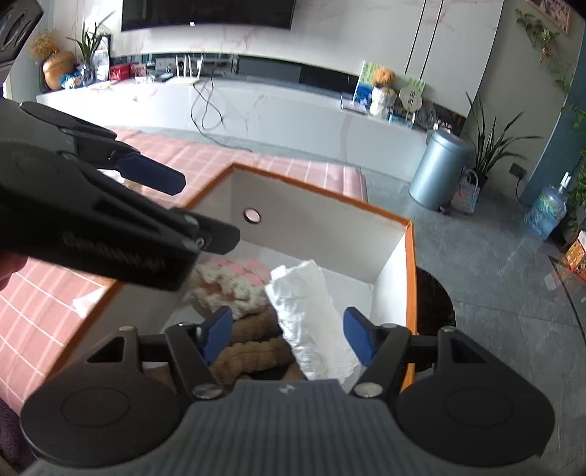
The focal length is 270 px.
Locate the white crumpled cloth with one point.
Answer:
[311, 315]

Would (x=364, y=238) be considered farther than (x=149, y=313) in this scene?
Yes

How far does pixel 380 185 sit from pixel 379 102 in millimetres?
468

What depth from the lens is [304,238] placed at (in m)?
0.329

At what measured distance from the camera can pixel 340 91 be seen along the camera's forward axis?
4.753ft

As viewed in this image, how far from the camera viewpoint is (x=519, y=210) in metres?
1.607

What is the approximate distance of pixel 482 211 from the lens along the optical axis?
1470mm

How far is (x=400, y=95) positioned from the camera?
1.281 m

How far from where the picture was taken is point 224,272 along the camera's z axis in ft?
0.847

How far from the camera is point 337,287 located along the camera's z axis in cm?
33.4

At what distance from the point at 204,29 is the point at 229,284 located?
1.751 metres

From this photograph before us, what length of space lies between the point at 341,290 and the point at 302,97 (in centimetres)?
131.5

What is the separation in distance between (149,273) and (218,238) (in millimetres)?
61

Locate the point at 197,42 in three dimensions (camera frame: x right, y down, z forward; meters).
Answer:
(-0.573, -1.287, 1.298)

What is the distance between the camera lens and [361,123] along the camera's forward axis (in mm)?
1312

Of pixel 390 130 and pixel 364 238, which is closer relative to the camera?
pixel 364 238

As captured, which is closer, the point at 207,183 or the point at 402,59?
the point at 207,183

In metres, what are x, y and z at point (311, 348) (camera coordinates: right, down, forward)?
(0.016, 0.072, 0.188)
